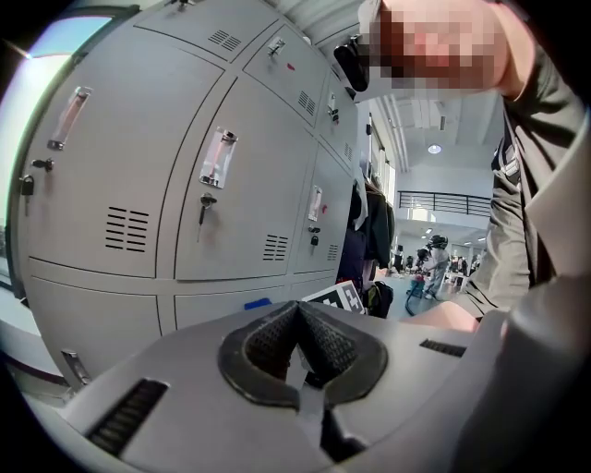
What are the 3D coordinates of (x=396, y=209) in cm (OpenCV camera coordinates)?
(451.2, -116.5, 539.5)

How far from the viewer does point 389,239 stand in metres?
1.189

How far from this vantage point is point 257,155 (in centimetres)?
26.3

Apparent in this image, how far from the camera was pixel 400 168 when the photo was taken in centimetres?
491.1

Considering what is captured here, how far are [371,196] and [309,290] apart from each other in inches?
46.82

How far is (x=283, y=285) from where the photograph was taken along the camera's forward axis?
371mm

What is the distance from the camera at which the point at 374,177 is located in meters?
3.352

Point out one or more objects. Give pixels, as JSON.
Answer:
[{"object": "cloth", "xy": [258, 304]}]

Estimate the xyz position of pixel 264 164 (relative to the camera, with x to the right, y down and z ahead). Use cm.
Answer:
(-6.7, -15.2, 27.9)

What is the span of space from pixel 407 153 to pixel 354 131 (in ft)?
21.194

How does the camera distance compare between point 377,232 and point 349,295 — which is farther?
point 377,232

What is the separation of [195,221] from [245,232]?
9.7 centimetres

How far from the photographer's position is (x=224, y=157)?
0.217 meters

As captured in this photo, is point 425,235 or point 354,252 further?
point 425,235

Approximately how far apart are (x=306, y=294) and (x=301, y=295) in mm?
25

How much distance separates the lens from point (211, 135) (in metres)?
0.192

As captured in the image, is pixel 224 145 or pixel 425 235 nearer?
pixel 224 145

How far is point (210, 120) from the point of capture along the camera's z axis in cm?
18.3
